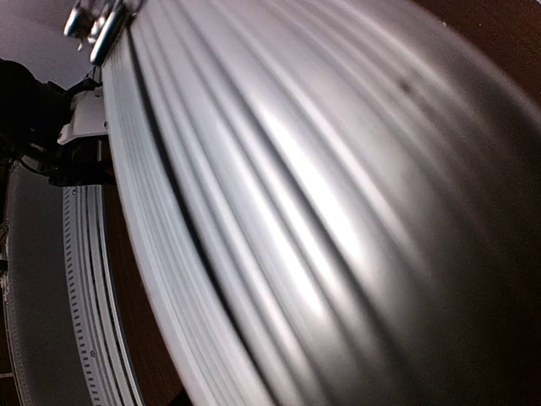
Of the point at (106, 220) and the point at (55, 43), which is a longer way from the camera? The point at (55, 43)
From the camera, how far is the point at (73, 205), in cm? Around 42.0 cm
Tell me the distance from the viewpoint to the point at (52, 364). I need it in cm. Around 36.3 cm
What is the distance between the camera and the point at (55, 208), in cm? Around 44.9 cm
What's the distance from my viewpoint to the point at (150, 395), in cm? Around 27.6 cm
